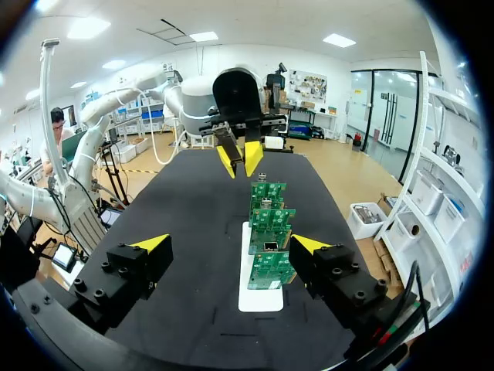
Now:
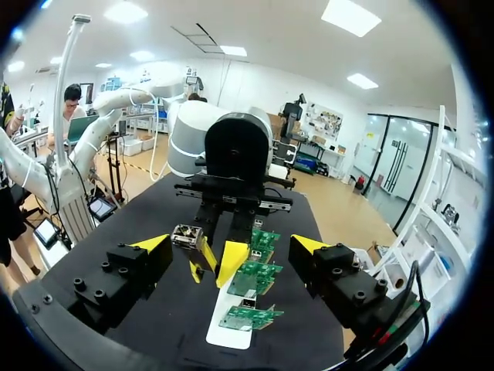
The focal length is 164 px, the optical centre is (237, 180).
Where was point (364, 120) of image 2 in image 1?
[349, 78]
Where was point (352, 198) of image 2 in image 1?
[352, 155]
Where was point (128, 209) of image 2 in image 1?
[136, 203]
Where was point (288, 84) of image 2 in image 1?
[265, 57]
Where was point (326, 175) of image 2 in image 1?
[322, 137]
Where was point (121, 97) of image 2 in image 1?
[108, 101]
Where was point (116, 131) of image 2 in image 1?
[108, 140]
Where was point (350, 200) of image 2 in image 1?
[351, 158]
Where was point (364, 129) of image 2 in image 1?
[351, 87]
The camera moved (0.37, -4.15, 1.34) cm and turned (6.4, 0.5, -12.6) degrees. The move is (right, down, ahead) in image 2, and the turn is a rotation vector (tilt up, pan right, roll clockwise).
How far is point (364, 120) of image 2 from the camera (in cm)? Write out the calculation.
Match in image 1: (349, 78)
Lens distortion: too large to triangulate
Depth: about 335.9 cm
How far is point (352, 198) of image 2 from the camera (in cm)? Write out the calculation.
Match in image 1: (352, 155)
Lens distortion: too large to triangulate
Depth: about 291.7 cm
